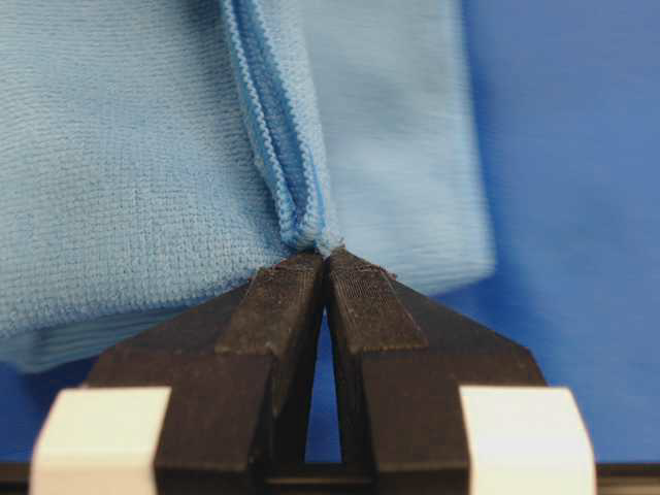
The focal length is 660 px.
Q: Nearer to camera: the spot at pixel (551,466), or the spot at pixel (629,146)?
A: the spot at pixel (551,466)
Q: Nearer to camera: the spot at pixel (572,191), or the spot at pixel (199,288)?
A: the spot at pixel (199,288)
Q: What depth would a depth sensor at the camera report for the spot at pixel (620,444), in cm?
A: ~16.5 cm
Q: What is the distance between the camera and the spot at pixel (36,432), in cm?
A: ~18.1 cm
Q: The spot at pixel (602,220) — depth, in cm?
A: ~18.0 cm
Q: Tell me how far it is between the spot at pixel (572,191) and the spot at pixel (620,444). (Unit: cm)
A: ~6.8 cm
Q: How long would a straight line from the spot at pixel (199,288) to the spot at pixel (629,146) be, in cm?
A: ~12.5 cm
